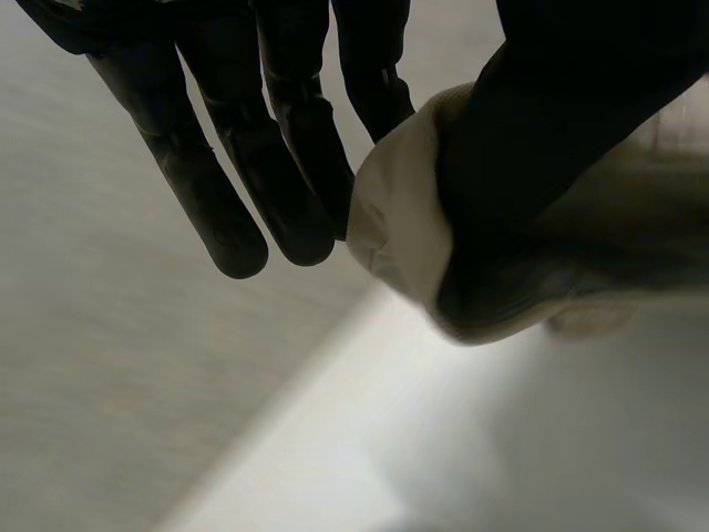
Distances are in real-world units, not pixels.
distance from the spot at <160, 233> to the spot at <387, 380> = 32.7 centimeters
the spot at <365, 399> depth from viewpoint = 41.5 centimeters
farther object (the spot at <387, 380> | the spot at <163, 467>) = The spot at <163, 467>
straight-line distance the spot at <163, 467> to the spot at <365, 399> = 29.3 centimeters
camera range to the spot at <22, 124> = 48.3 centimeters
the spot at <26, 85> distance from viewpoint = 48.4 centimeters
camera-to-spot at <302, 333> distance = 58.0 centimeters
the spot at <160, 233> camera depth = 52.6 centimeters
